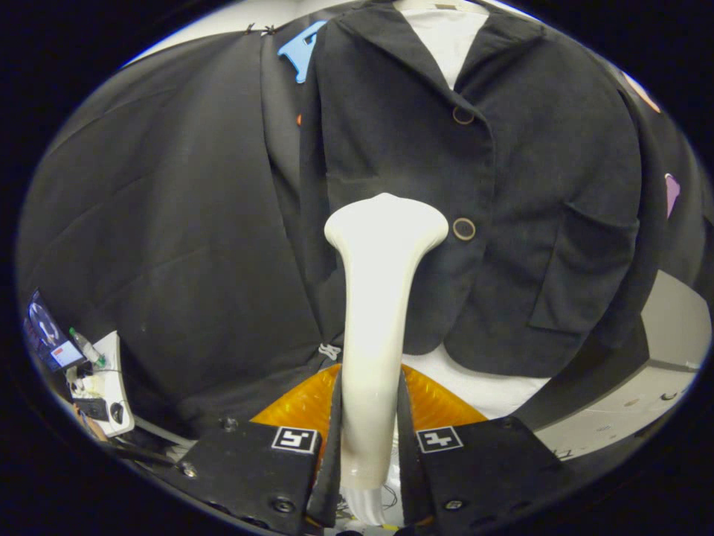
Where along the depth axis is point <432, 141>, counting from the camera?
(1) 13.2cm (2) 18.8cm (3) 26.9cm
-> (2) 18.8cm
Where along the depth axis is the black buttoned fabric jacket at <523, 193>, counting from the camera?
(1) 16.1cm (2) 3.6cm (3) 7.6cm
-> (1) 16.1cm
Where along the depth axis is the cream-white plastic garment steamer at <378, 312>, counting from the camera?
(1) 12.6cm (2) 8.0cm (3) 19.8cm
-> (1) 12.6cm
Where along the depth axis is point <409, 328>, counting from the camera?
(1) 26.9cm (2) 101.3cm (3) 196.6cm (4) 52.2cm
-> (1) 26.9cm
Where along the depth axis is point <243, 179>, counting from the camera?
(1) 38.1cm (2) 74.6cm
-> (2) 74.6cm
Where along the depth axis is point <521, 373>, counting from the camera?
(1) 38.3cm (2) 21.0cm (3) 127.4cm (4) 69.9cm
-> (2) 21.0cm
